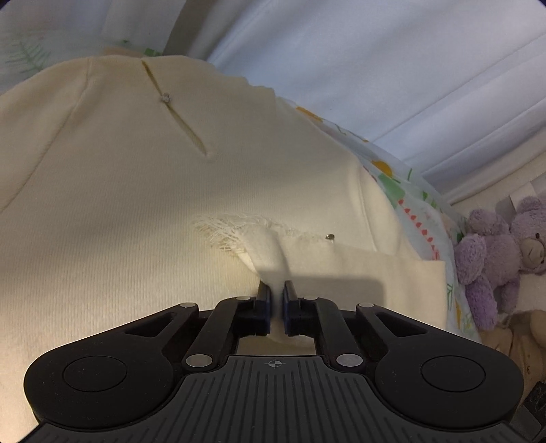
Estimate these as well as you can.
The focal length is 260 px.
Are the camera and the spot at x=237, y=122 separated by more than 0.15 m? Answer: Yes
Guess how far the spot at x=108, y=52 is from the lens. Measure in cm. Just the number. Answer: 15.8
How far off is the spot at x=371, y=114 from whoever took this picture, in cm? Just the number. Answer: 39.1
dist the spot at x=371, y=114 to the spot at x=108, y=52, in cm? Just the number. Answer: 39.9
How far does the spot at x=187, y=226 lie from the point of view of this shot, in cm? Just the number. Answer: 14.9
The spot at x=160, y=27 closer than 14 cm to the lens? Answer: No
